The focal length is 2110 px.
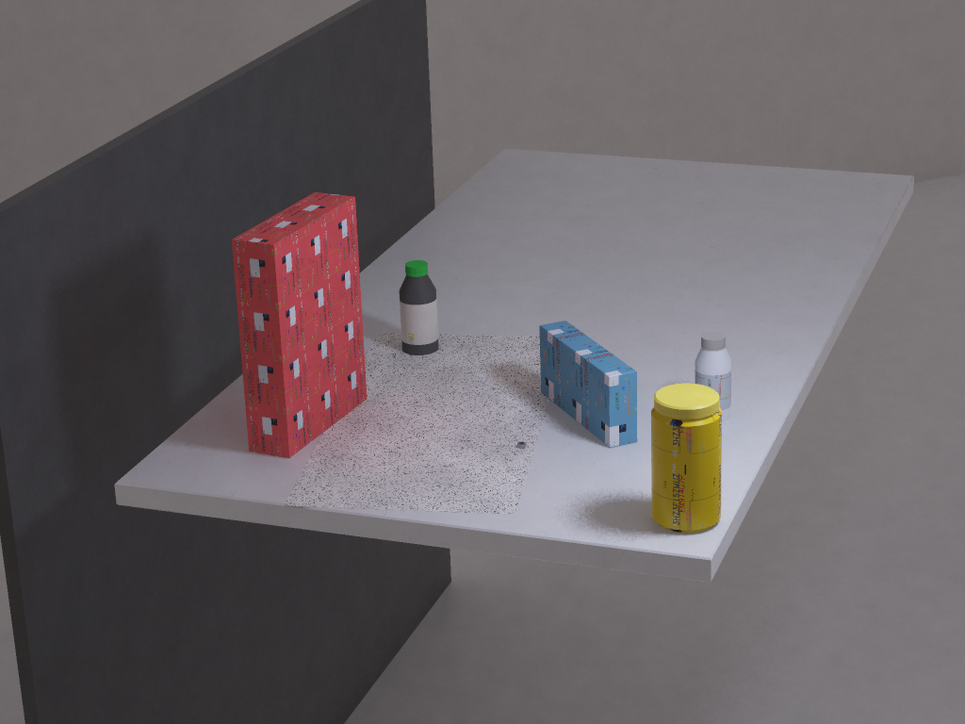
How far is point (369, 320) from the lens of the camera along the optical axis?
293.4 cm

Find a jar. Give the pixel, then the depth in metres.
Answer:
(686, 457), 2.256 metres

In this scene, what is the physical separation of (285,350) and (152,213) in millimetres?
421

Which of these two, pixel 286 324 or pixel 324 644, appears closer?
pixel 286 324

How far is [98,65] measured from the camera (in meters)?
5.187

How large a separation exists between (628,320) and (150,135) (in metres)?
0.693

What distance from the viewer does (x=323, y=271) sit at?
2.524 meters

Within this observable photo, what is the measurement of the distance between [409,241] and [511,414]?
69.5 cm

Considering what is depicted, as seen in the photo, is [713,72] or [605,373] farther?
[713,72]

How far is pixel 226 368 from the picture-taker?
3.043m

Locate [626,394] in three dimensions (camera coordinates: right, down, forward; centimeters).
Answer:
(17.0, 3.8, 249.1)

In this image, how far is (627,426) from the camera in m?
2.507

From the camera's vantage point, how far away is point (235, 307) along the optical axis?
3.051 m

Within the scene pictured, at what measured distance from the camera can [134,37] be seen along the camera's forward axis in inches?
204.76

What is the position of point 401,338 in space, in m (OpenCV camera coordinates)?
(-0.108, -0.031, 2.815)

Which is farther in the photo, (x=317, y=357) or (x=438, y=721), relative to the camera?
(x=438, y=721)

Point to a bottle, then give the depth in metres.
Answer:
[715,369], 2.542 metres

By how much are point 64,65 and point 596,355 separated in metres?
2.951

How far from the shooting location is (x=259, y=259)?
95.51 inches
